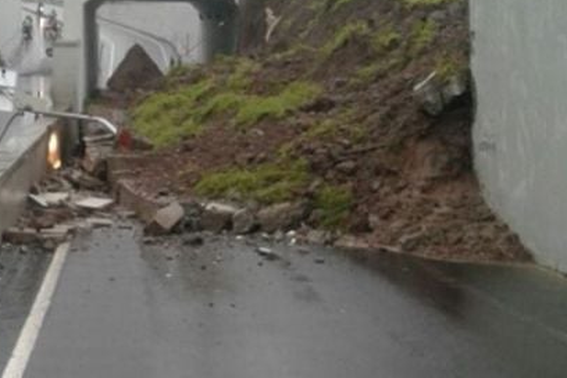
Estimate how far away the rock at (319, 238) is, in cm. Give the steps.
Edge pixels: (305, 236), (333, 239)
True size ≈ 35.7 cm
Apparent size = √((333 - 305)² + (239 - 236)²) = 28 px
Focal length ≈ 910 px
Depth = focal length × true size / apparent size = 910 × 35.7 / 28 = 1160.3 cm
